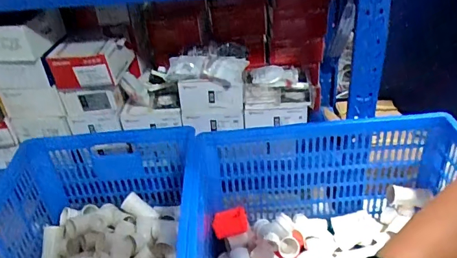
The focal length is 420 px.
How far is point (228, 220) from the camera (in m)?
1.180
